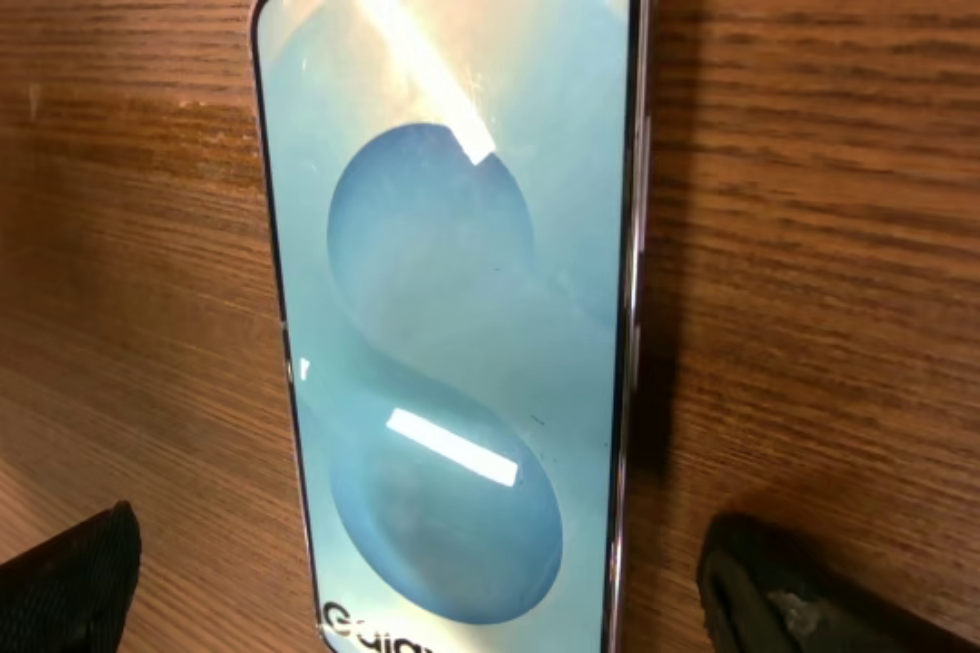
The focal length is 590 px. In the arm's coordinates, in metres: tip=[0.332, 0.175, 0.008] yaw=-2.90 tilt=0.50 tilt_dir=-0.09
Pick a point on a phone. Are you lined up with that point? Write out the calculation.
Phone: pixel (454, 124)
Going straight down, the gripper lands at: (461, 494)
Error right in the picture ≈ -0.001 m
Error up in the picture ≈ 0.065 m
Picture right, in the arm's axes = (cos(yaw), sin(yaw)) = (cos(-2.90), sin(-2.90)) = (-0.971, -0.239)
Picture up, in the arm's axes = (-sin(yaw), cos(yaw)) = (0.239, -0.971)
Move = error right × picture right + error up × picture up = -0.001 × (-0.971, -0.239) + 0.065 × (0.239, -0.971) = (0.017, -0.063) m
New position = tip + move = (0.332, 0.175) + (0.017, -0.063) = (0.349, 0.112) m
Length of the move = √(0.017² + (-0.063)²) = 0.065 m
Lined up (within 0.02 m)? 0.065 ≥ 0.02, so no
